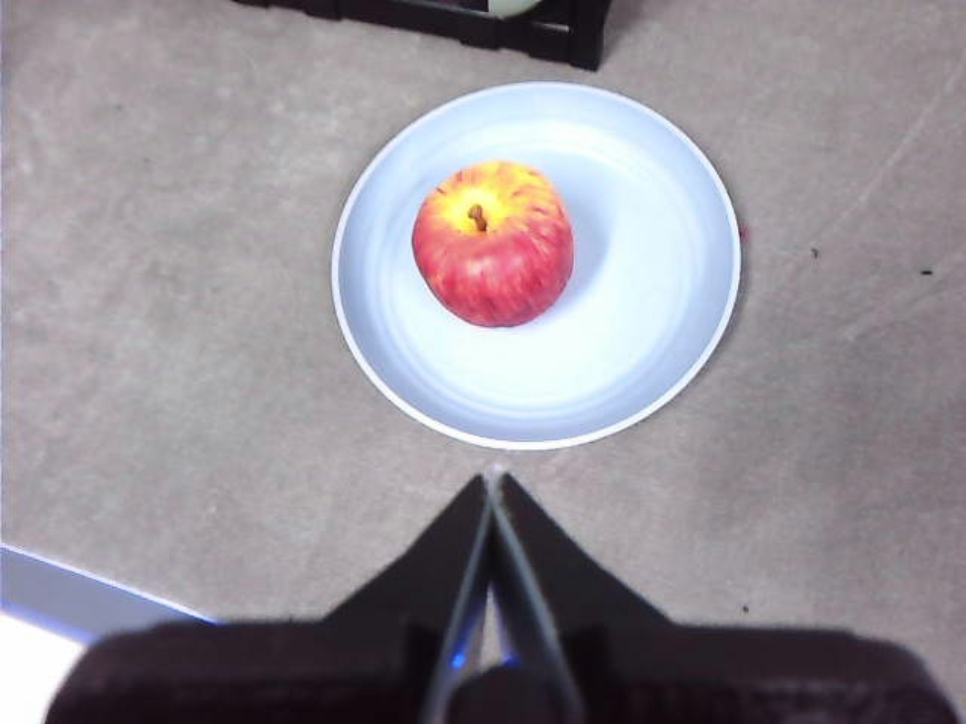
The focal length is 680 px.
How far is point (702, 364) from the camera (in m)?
0.315
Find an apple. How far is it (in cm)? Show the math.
Location: (491, 230)
Edge pixels: (451, 177), (541, 311)
Size in pixels = sqrt((541 - 451)**2 + (311 - 177)**2) = 161 px
Actual size ~ 7.3 cm
Distance from the camera = focal length * actual size / size in pixels = 680 * 7.3 / 161 = 30.8 cm
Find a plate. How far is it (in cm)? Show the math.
Location: (565, 377)
Edge pixels: (332, 266), (738, 266)
Size in pixels = 738 - 332 = 406 px
Actual size ~ 19.8 cm
Distance from the camera = focal length * actual size / size in pixels = 680 * 19.8 / 406 = 33.2 cm
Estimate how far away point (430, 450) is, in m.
0.332
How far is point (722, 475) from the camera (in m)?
0.314
